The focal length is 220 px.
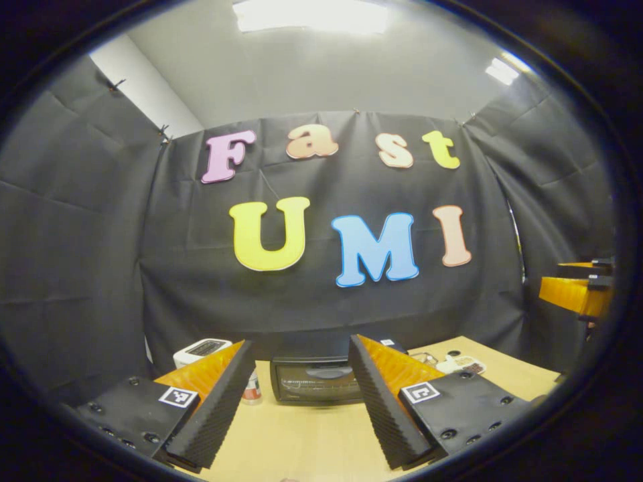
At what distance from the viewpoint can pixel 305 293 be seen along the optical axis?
868mm

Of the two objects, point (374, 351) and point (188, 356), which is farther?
point (188, 356)

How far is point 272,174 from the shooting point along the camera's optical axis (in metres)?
0.96

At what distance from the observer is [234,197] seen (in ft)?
3.05

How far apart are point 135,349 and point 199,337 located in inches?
13.48

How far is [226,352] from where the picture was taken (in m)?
0.12

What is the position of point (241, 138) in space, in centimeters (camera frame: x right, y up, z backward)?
(-43.1, 66.2, -102.0)

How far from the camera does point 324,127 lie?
3.424 ft

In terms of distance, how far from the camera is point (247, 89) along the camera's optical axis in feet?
5.42

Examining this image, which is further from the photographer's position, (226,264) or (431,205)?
(431,205)

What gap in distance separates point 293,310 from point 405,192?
2.711 feet

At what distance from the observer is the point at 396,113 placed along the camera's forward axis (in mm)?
1116

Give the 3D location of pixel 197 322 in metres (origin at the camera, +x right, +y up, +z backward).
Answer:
(-0.563, -0.430, -0.800)

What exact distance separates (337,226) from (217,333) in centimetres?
77.6

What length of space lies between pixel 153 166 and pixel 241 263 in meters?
0.89

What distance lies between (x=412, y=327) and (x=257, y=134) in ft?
4.52

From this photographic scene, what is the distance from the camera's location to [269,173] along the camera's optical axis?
0.96 metres

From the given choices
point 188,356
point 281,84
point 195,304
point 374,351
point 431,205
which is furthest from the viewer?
point 281,84

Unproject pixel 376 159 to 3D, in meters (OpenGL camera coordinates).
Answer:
(0.295, 0.478, -1.022)

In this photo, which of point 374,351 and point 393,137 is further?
point 393,137

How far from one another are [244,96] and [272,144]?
5.025 feet

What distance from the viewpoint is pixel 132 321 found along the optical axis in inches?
23.51

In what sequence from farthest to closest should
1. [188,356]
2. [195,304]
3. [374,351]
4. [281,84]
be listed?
[281,84]
[195,304]
[188,356]
[374,351]
